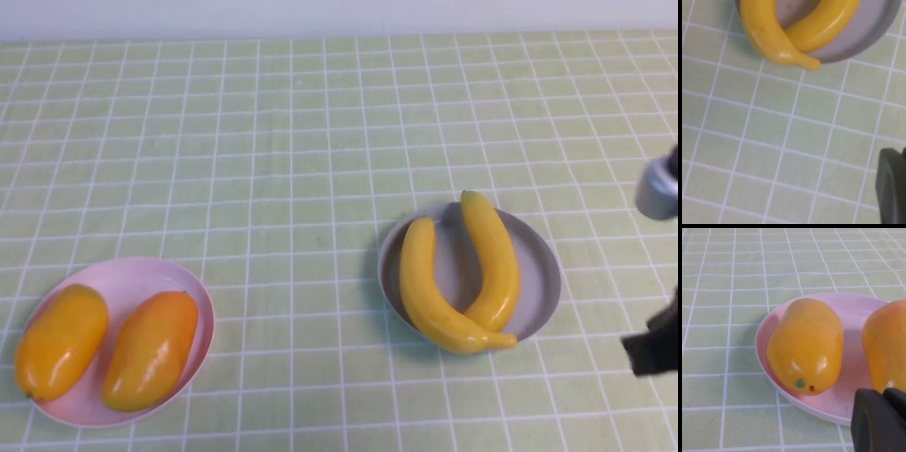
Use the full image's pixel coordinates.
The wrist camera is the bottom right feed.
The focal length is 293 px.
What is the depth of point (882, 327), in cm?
25.0
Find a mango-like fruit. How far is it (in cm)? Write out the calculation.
Location: (805, 346)
Edge pixels: (769, 339), (842, 353)
Size in pixels = √((842 − 769)² + (353 − 339)²) = 74 px
True size ≈ 6.4 cm
Depth = focal length × true size ÷ size in pixels = 293 × 6.4 ÷ 74 = 25.3 cm
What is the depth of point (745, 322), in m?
0.35
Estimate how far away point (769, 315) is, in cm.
32.9
